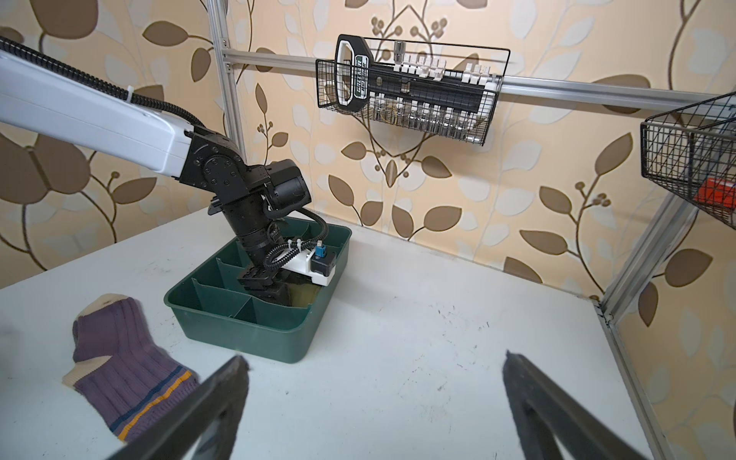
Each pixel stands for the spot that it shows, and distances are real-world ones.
Question: Distance of point (543, 368) relative to point (377, 342)?
Answer: about 29.2 cm

Question: Which of these two is further from the camera: point (510, 222), point (377, 342)?
Answer: point (510, 222)

Question: Is point (110, 351) nearer to the point the photo was taken from than point (577, 418)?
Answer: no

Question: Estimate the true distance between point (475, 340) and point (110, 351).
Answer: about 60.6 cm

Question: does point (465, 45) exceed 110 cm in distance from the camera
Answer: no

Question: Tell me how far it is between point (510, 222) and point (577, 418).
Answer: about 65.0 cm

